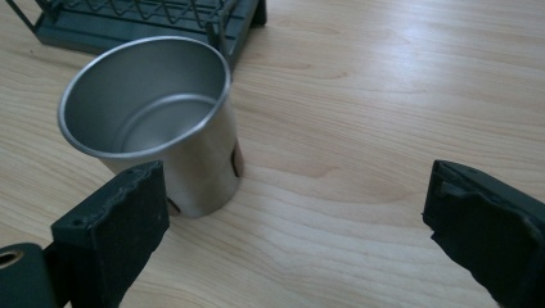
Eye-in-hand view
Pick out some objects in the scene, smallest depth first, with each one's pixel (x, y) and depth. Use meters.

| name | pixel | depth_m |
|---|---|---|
| stainless steel cup | [165, 99] | 0.176 |
| black metal rack | [85, 26] | 0.280 |

